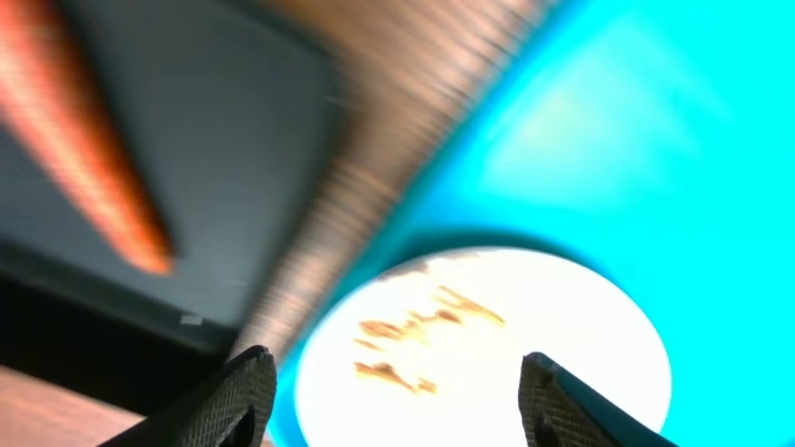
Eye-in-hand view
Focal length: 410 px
**Question:** How far must the end effector move forward until its tips are level with the teal tray located at <616, 162>?
A. 5.1 centimetres
B. 10.1 centimetres
**Answer:** B

**Question:** need to line the fingers up with the black tray located at <219, 80>, which way, left or right?
A. left
B. right
**Answer:** A

**Question:** Must the end effector translate rightward to align with the orange carrot?
A. Yes
B. No
**Answer:** B

